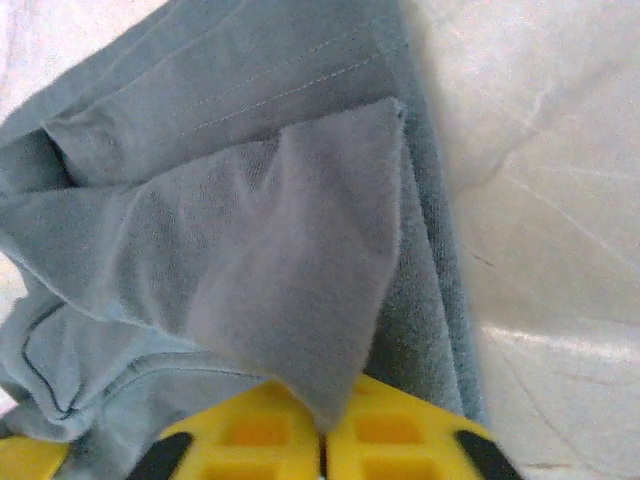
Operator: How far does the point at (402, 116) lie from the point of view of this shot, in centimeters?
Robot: Approximately 8.9 cm
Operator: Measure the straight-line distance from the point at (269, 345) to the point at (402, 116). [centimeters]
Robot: Approximately 5.8 cm
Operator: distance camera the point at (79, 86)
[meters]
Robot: Approximately 0.148 m
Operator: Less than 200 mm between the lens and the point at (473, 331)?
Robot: Yes
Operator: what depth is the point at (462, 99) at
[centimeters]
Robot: Approximately 8.5 cm
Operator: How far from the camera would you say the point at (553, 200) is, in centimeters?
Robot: Approximately 8.2 cm
